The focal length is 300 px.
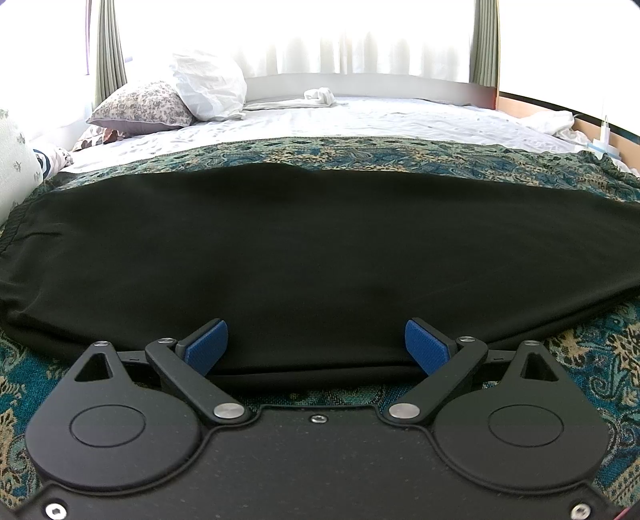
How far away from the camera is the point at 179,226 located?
0.219 m

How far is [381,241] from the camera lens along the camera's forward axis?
206 mm

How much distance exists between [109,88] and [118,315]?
1714 millimetres

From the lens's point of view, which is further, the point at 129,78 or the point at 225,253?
the point at 129,78

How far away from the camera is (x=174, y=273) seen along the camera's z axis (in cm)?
17.1

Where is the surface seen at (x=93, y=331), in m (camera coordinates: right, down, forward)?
(-0.125, 0.045, 0.126)

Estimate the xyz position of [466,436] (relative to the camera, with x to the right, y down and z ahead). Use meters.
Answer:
(0.030, 0.038, 0.047)

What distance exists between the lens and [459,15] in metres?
1.211

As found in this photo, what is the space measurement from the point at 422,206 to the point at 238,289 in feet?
0.568

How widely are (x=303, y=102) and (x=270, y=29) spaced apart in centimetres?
61.9

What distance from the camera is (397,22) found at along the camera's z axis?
4.153 ft

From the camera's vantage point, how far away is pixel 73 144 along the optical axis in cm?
109.0

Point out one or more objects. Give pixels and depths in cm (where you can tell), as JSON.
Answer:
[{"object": "white sheet", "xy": [361, 119]}, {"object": "white pillow", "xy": [209, 84], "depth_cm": 84.8}, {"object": "teal paisley blanket", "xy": [593, 352]}, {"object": "floral pillow", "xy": [139, 106], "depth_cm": 82.0}]

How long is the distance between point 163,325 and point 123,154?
0.695m

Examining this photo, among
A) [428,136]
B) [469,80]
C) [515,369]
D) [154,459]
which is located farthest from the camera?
[469,80]

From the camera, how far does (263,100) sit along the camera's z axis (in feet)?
4.534

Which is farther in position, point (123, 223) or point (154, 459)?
point (123, 223)

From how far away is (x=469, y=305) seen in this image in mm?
155
